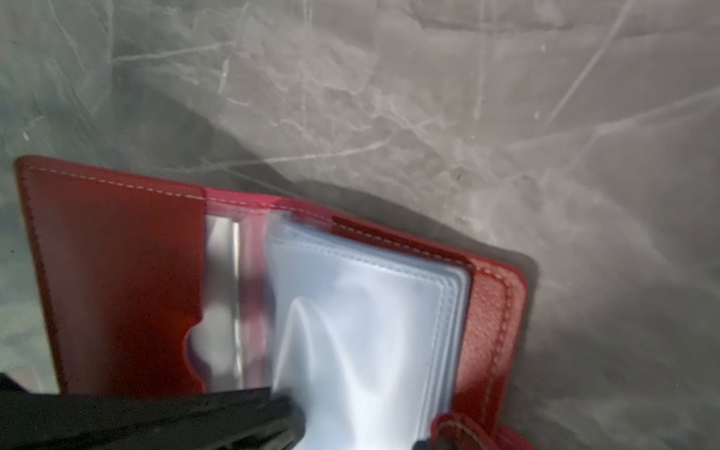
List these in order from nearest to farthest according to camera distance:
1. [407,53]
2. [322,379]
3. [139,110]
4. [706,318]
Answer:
[706,318] → [407,53] → [322,379] → [139,110]

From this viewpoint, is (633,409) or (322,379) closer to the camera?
(633,409)

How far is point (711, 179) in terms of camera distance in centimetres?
5.9

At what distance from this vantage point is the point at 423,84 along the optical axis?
9.2 cm

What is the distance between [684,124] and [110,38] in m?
0.196

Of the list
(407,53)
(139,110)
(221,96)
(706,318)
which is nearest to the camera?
(706,318)

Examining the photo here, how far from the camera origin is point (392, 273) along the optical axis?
9.8 centimetres

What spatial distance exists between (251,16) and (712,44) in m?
0.117

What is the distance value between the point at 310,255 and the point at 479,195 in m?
0.053

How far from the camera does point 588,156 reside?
2.81 inches

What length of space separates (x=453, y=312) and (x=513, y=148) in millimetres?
40

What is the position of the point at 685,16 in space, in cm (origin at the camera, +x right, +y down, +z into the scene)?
(5.8, -3.6, 5.9)

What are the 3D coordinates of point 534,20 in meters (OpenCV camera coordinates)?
(0.037, -0.040, 0.075)

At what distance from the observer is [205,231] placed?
5.20 inches

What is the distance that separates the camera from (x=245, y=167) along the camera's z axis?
0.134 meters

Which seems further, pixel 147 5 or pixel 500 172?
pixel 147 5

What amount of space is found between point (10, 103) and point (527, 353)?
274 millimetres

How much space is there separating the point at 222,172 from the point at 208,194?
0.043 ft

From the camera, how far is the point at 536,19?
0.074 meters

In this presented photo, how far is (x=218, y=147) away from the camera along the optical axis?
0.141 m

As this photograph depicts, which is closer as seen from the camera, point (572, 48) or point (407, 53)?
point (572, 48)

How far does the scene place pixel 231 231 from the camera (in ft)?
0.427

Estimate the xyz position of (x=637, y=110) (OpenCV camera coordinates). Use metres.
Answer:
(0.054, -0.021, 0.065)
